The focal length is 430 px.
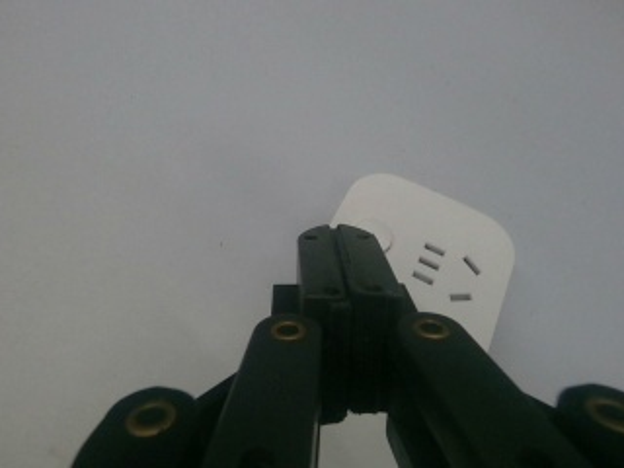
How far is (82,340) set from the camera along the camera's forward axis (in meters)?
0.161

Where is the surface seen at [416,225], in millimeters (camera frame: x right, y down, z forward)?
(39, -3, 163)

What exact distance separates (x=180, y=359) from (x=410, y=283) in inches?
3.61

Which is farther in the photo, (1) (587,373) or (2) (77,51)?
(2) (77,51)

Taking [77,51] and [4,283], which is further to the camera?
[77,51]

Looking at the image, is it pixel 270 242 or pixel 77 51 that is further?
pixel 77 51

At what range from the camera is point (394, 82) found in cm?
24.5

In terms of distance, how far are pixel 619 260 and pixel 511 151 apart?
0.072 m

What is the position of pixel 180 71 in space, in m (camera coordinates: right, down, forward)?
(-0.074, -0.092, 0.234)

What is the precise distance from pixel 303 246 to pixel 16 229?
153 millimetres

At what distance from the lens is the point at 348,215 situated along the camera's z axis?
6.39 inches

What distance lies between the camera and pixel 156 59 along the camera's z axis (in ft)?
0.775

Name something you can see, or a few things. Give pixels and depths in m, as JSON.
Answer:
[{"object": "power strip", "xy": [451, 264], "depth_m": 0.156}]

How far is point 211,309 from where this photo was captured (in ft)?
0.566

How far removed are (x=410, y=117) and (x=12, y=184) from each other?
0.202 meters

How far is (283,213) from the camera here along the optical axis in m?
0.197

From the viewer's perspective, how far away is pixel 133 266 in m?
0.177

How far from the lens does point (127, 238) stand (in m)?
0.183
